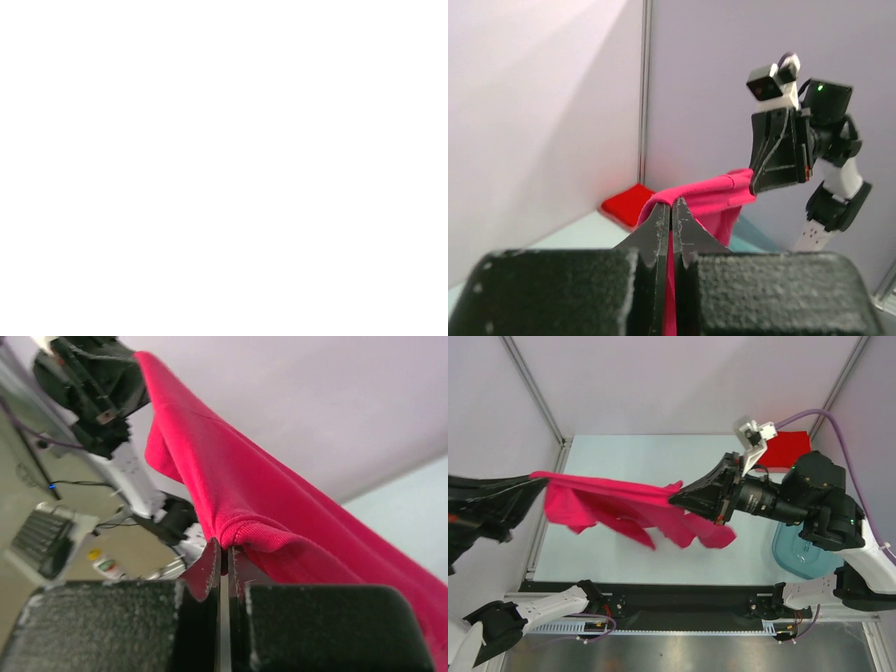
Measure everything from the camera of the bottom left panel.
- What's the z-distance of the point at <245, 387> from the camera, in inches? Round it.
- That's 26 inches.
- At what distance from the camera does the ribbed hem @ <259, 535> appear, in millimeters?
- Roughly 142 millimeters.
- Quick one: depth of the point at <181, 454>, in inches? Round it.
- The camera is 8 inches from the point at <181, 454>.
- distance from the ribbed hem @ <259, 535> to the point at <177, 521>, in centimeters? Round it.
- Close to 46 centimeters.
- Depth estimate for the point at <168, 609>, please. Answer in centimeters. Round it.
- Somewhere near 4 centimeters.
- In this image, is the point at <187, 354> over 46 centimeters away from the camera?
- Yes.
